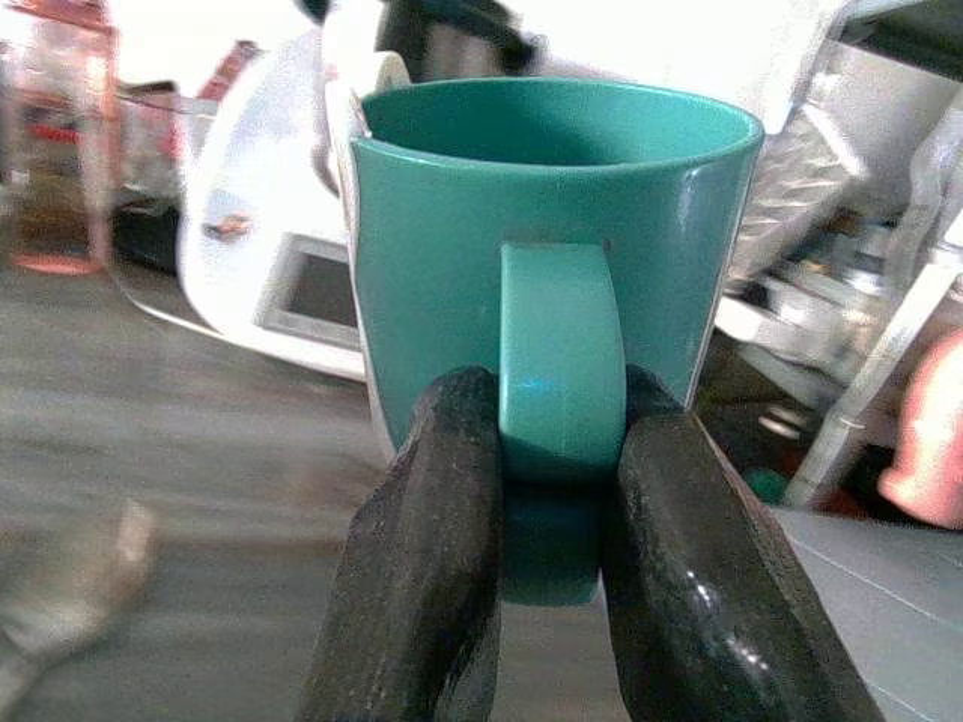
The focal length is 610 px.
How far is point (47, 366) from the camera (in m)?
0.389
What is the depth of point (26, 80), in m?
0.493
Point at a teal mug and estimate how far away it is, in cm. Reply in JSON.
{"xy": [543, 224], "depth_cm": 8.6}
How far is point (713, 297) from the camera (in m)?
0.119
